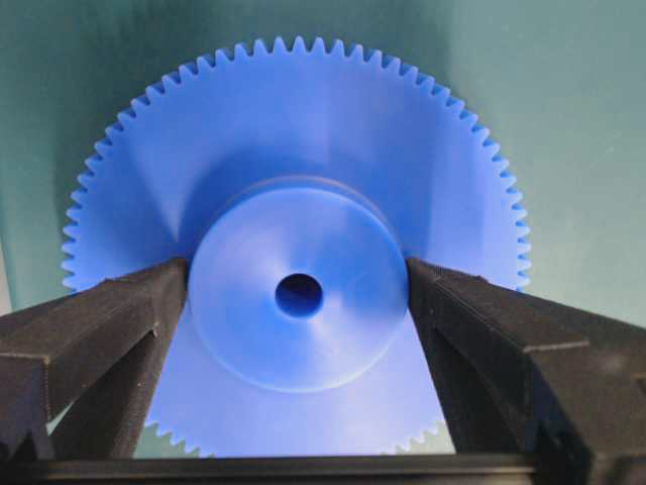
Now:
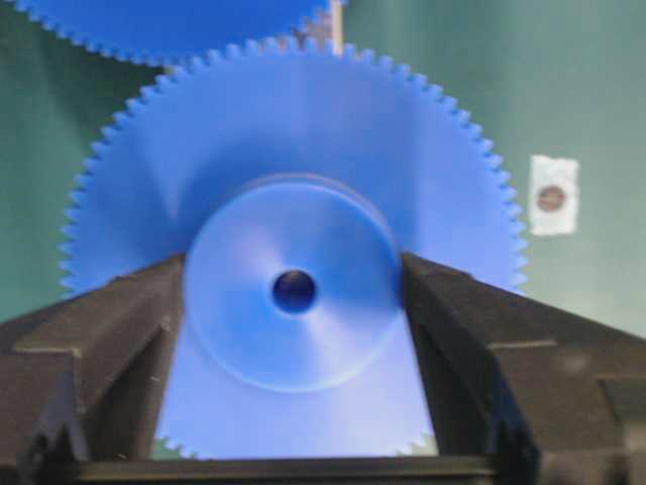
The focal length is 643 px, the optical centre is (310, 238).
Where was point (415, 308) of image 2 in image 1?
on the gripper
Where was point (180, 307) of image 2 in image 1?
moved
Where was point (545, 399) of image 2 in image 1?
on the gripper
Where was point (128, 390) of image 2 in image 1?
on the gripper
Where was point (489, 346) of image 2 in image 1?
on the gripper
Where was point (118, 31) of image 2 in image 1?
out of view
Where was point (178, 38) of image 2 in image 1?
out of view
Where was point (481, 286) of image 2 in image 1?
on the gripper
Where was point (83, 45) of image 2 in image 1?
out of view
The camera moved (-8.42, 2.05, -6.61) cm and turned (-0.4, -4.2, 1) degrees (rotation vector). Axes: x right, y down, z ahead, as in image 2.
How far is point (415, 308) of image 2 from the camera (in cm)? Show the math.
Match in image 1: it moves with the camera, so can't triangulate
Depth by eye ≈ 14.5 cm
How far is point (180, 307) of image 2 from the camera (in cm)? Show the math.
Match in image 1: it moved, so can't triangulate
Depth by eye ≈ 15.4 cm
